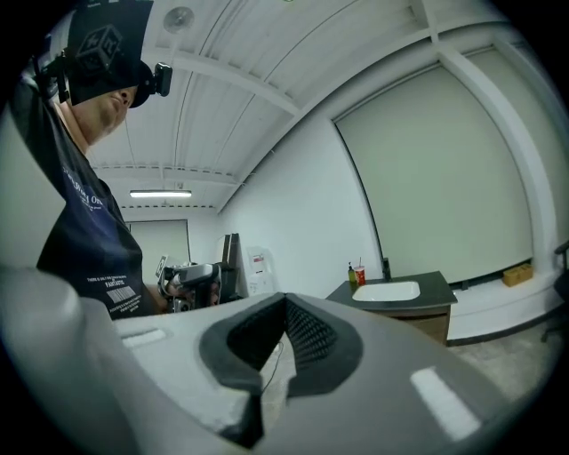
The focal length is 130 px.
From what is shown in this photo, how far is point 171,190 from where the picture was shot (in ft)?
6.354

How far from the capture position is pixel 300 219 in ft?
5.314

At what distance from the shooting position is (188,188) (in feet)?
8.508

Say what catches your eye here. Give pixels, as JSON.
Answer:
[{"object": "cabinet", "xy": [404, 303]}]

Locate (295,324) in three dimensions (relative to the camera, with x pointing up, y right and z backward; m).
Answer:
(-0.073, 0.007, -0.087)

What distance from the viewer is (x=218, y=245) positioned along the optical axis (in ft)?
10.732

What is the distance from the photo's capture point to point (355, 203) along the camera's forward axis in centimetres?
111.7

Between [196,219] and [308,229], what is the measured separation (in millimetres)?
3602

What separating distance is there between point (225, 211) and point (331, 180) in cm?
320.4

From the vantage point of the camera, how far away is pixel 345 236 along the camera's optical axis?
119.9cm

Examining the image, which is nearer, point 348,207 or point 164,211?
point 348,207

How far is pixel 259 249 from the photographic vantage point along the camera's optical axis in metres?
2.120

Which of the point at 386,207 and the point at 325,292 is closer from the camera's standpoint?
the point at 386,207

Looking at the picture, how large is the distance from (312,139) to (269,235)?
1.479m

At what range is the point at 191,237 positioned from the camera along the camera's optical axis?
11.143 feet

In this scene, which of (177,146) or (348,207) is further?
(177,146)

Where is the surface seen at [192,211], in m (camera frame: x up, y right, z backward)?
(0.485, -2.801, -3.549)

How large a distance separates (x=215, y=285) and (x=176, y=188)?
330.0 cm
